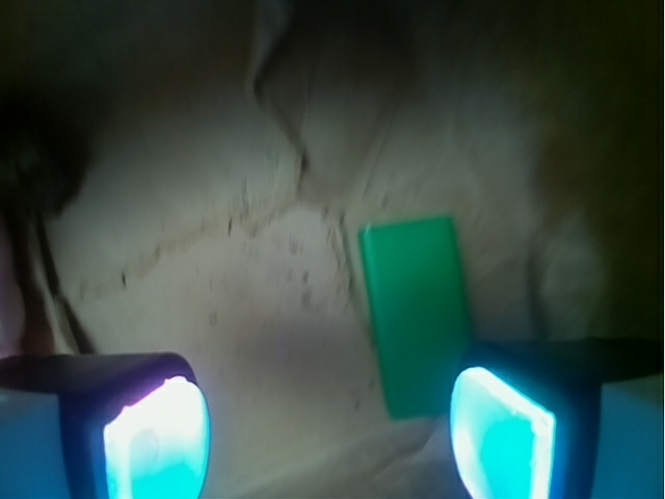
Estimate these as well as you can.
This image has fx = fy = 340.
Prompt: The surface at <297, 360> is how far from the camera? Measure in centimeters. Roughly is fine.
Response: Estimated at 13 cm.

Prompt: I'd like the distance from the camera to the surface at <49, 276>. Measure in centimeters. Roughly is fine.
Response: About 13 cm from the camera.

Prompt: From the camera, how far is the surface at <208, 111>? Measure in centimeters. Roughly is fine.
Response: 13 cm, roughly.

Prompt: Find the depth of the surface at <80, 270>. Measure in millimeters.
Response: Roughly 131 mm from the viewpoint.

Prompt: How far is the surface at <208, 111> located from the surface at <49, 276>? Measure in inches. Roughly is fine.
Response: Looks like 4 in.

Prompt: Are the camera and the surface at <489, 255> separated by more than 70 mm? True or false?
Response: true

